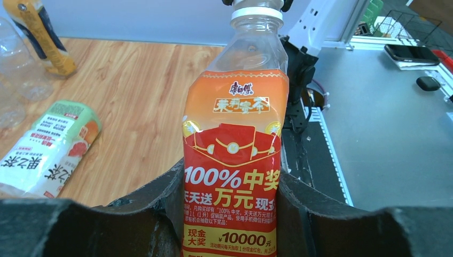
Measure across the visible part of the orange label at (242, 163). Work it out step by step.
Real span ≈ 3.8 cm
Edge pixels: (185, 163), (279, 163)
Span in the image = 279 − 185 = 94 px
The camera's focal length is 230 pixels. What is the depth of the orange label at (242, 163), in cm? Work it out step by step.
Distance = focal length × real span / span in the image = 230 × 3.8 / 94 = 9.3 cm
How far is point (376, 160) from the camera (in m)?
0.484
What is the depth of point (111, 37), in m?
0.779
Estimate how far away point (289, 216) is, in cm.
7.8
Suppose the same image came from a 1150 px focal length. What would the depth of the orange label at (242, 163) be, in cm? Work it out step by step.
Distance = focal length × real span / span in the image = 1150 × 3.8 / 94 = 46.5 cm
